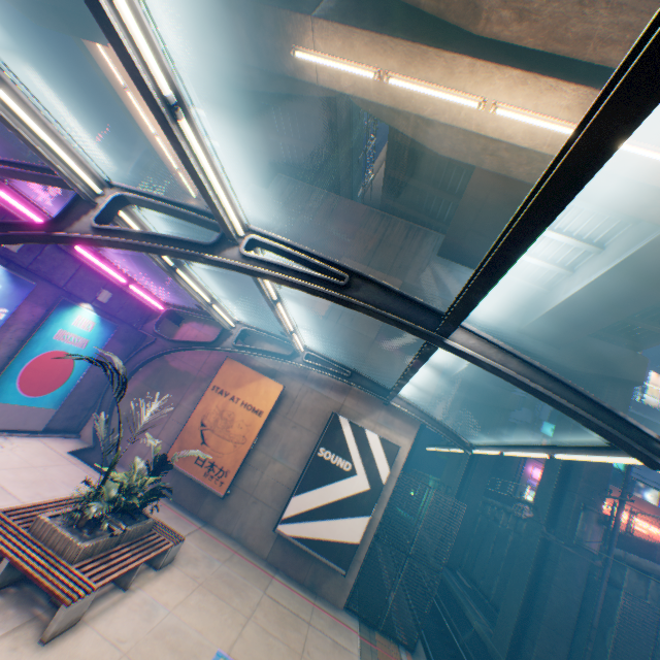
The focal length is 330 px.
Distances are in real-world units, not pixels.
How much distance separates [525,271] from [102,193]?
16442 millimetres

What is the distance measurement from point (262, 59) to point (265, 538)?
589 inches

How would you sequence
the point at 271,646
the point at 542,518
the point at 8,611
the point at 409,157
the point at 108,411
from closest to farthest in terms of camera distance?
the point at 8,611 → the point at 271,646 → the point at 108,411 → the point at 409,157 → the point at 542,518

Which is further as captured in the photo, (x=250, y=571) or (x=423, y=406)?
(x=423, y=406)

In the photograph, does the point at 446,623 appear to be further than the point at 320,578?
Yes

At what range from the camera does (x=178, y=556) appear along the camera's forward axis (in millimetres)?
9109

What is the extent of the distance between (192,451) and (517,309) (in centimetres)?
1695

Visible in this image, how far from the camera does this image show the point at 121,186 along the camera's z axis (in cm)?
598

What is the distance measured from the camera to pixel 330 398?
1325 centimetres

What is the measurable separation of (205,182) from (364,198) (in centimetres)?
1949

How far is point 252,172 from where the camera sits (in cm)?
1616

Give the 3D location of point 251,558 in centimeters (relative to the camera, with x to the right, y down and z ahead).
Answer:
(-265, 768, 1110)

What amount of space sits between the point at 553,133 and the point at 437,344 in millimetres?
5842

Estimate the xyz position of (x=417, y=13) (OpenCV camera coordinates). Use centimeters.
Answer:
(187, -678, 708)

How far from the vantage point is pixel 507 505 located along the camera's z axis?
24.5 m

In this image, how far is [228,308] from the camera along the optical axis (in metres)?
14.8

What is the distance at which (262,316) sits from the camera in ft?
47.9

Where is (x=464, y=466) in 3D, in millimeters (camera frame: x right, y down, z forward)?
(11890, 12073, 29156)

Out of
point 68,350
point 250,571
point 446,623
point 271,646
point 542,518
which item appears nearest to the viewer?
point 271,646

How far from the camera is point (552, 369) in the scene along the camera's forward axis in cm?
1748

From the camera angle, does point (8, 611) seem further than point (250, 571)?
No

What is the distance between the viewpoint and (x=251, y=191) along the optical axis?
16.9 m

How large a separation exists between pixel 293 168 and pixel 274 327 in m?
8.30
